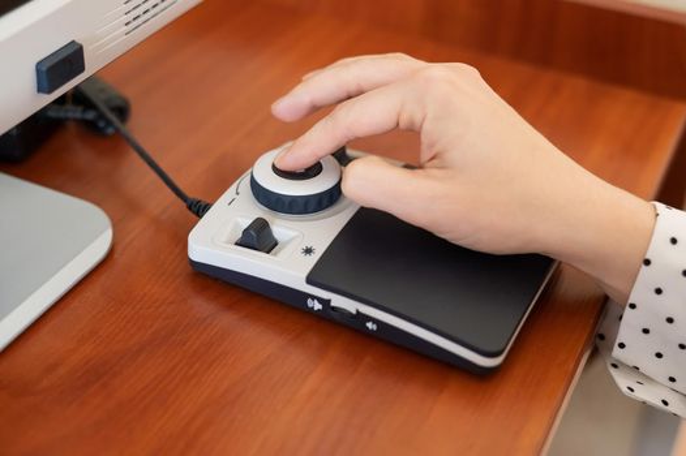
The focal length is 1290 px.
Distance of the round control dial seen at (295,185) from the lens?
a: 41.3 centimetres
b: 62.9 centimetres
b: 62.9 centimetres

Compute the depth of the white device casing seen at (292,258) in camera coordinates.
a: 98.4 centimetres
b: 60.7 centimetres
b: 60.7 centimetres

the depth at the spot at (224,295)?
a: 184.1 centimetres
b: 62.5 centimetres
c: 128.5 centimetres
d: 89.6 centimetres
b: 62.5 centimetres

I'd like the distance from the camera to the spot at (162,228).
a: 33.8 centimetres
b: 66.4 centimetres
b: 66.4 centimetres

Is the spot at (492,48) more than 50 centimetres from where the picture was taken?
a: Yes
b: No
a: Yes

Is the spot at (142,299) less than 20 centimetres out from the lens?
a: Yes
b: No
b: No

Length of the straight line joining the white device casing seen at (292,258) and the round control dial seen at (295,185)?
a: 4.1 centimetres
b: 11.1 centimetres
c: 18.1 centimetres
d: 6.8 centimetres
a: 4.1 centimetres

